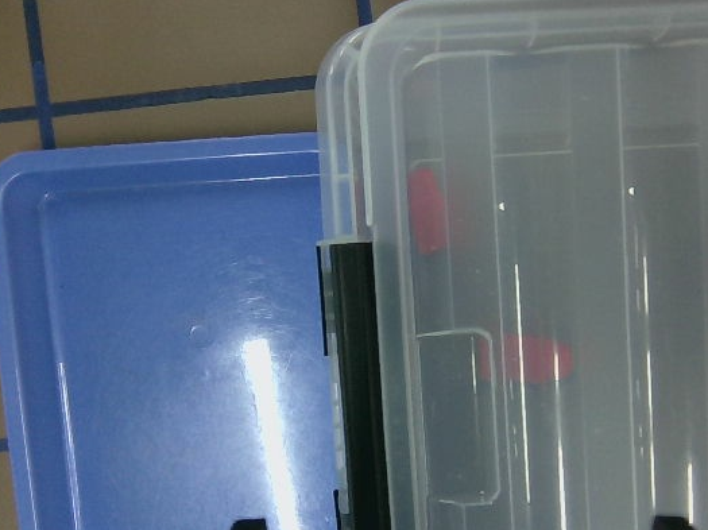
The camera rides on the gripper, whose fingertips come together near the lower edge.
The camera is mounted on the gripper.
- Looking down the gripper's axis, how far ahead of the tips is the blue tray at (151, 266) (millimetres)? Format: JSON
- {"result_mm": 305}
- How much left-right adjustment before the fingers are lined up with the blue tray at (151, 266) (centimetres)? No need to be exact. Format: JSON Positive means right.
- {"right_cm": -21}
